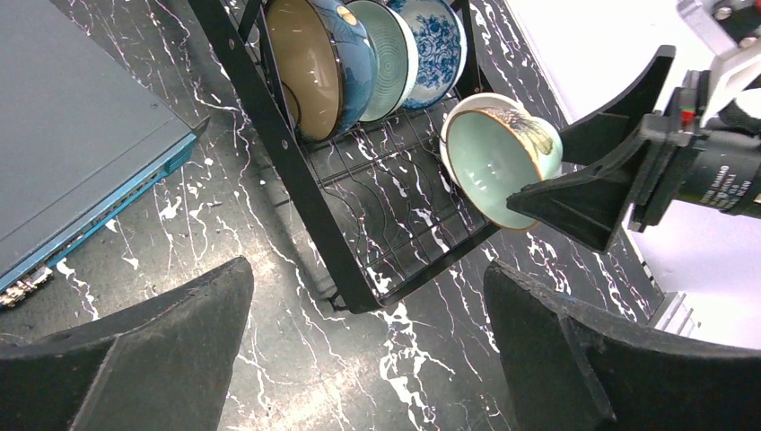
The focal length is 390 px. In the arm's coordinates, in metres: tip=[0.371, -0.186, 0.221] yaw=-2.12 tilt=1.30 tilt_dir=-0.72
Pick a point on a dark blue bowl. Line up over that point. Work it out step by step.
Dark blue bowl: at (323, 51)
Spot straight below the gripper: (240, 319)
Error right in the picture: about 0.010 m
Error up in the picture: about 0.182 m
Picture right, in the arm's axes = (cos(yaw), sin(yaw)) = (cos(-2.12), sin(-2.12)) = (-0.522, -0.853)
Picture up, in the arm's axes = (-sin(yaw), cos(yaw)) = (0.853, -0.522)
Move = error right * picture right + error up * picture up = 0.010 * (-0.522, -0.853) + 0.182 * (0.853, -0.522) = (0.150, -0.104) m
Goal = tip + move = (0.371, -0.186) + (0.150, -0.104) = (0.521, -0.290) m
Distance to move = sqrt(0.150^2 + (-0.104)^2) = 0.183 m
Lined up already (within 0.02 m)? 0.183 >= 0.02, so no
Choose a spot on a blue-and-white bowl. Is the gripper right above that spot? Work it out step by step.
Blue-and-white bowl: at (432, 20)
Spot straight below the gripper: (240, 319)
Error right in the picture: about 0.143 m
Error up in the picture: about 0.316 m
Picture right, in the arm's axes = (cos(yaw), sin(yaw)) = (cos(-2.12), sin(-2.12)) = (-0.522, -0.853)
Picture up, in the arm's axes = (-sin(yaw), cos(yaw)) = (0.853, -0.522)
Move = error right * picture right + error up * picture up = 0.143 * (-0.522, -0.853) + 0.316 * (0.853, -0.522) = (0.195, -0.287) m
Goal = tip + move = (0.371, -0.186) + (0.195, -0.287) = (0.566, -0.473) m
Distance to move = sqrt(0.195^2 + (-0.287)^2) = 0.347 m
Lined up (within 0.02 m)? 0.347 >= 0.02, so no
